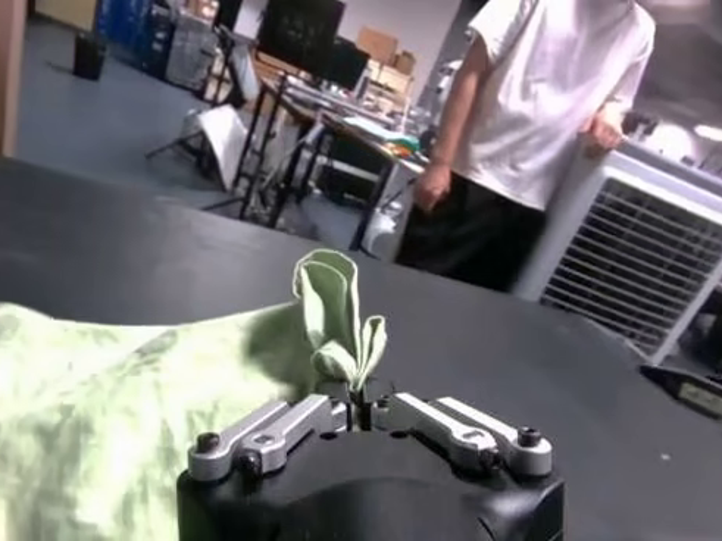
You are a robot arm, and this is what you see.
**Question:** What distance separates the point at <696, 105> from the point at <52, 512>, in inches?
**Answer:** 269.1 in

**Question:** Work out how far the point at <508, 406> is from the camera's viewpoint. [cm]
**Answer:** 50.3 cm

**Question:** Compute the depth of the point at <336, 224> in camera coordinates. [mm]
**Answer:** 3526 mm

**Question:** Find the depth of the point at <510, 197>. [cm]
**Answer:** 130.7 cm

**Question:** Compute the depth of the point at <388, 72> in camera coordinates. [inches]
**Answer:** 251.2 in

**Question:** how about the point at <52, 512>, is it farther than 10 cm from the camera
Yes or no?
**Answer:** Yes

